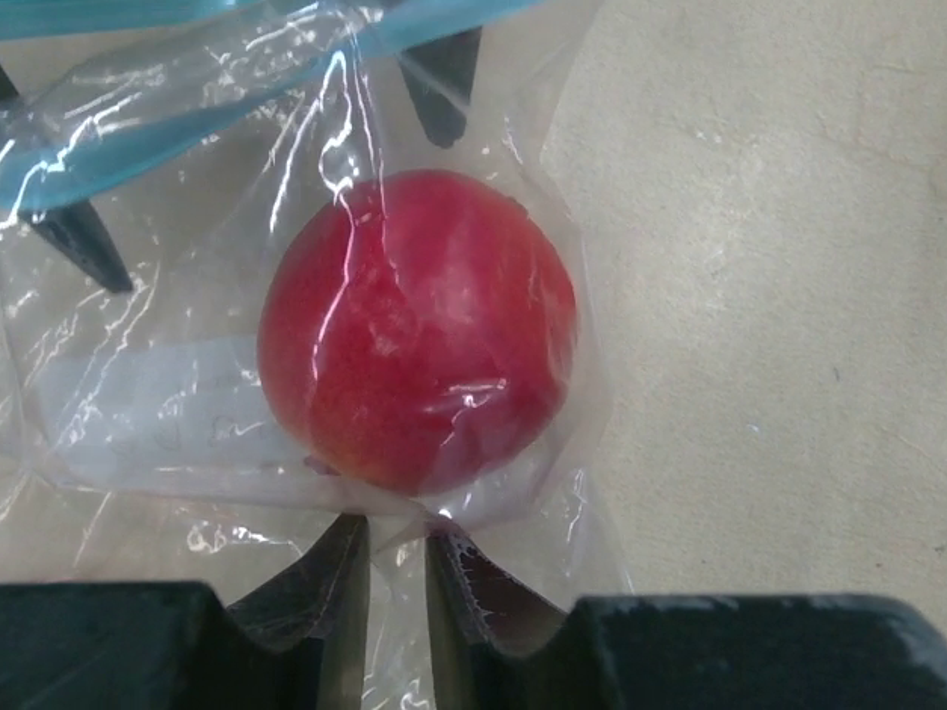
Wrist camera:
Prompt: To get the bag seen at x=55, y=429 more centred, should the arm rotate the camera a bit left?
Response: Yes

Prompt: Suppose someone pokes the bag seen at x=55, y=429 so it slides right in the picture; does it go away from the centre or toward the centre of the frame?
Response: Toward the centre

